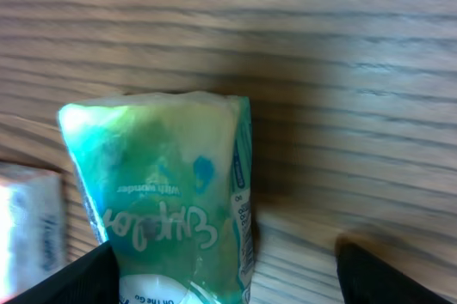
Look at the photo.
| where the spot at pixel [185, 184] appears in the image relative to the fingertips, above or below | above |
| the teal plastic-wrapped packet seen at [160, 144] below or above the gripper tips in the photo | above |
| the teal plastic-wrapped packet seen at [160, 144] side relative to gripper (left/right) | left |
